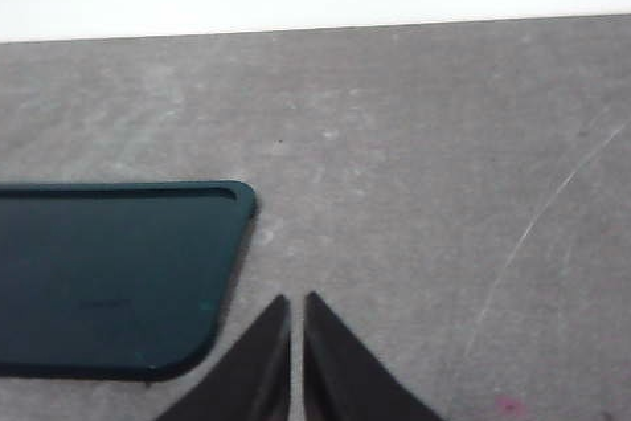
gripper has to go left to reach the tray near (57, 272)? yes
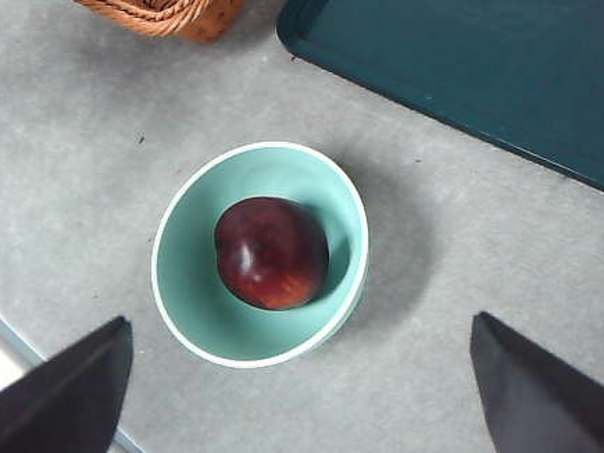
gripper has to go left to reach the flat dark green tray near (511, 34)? no
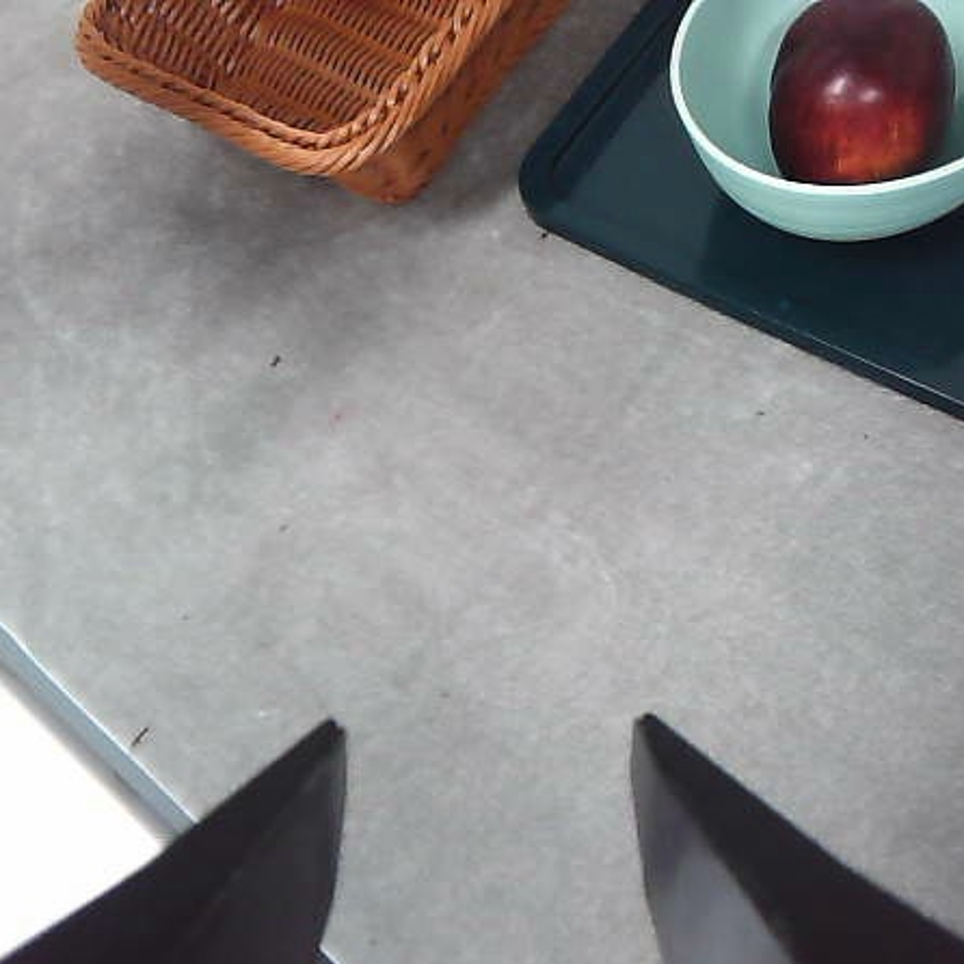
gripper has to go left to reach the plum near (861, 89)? no
